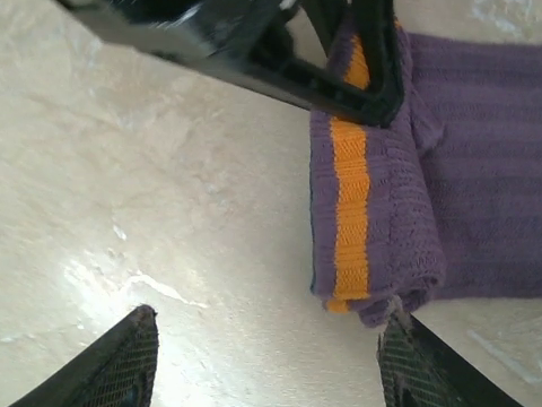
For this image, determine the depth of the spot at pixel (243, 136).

About 17.1 centimetres.

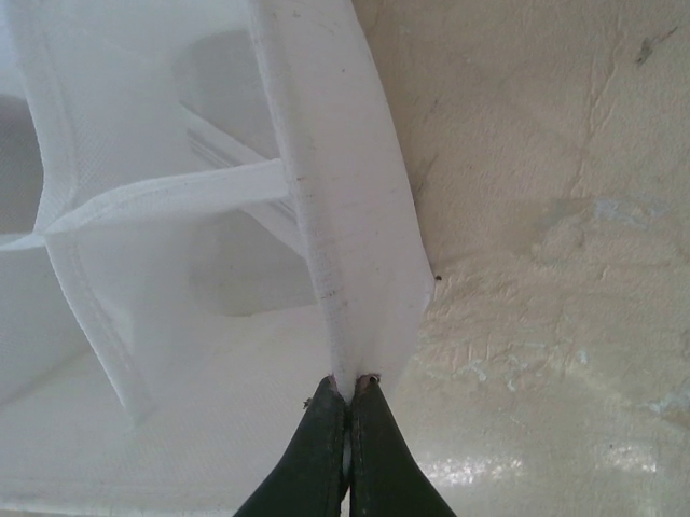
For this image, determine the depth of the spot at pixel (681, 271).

About 15.4 centimetres.

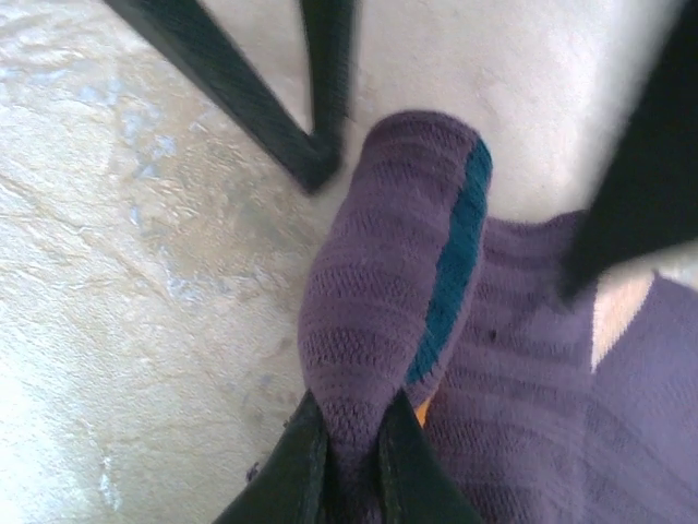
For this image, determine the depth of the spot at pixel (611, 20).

About 19.6 centimetres.

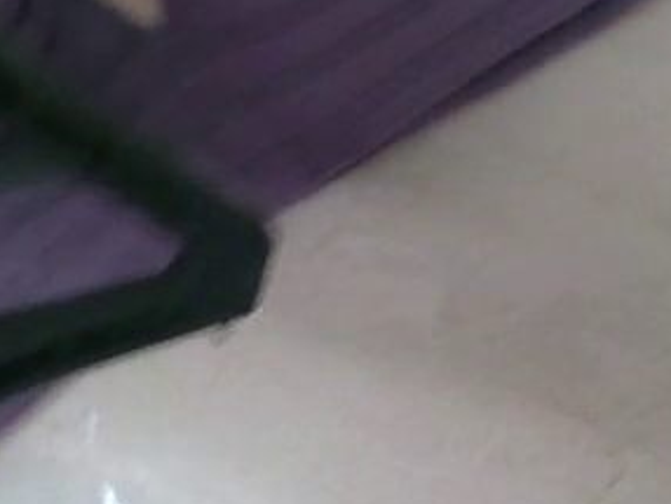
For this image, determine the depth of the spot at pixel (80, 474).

About 21.5 centimetres.

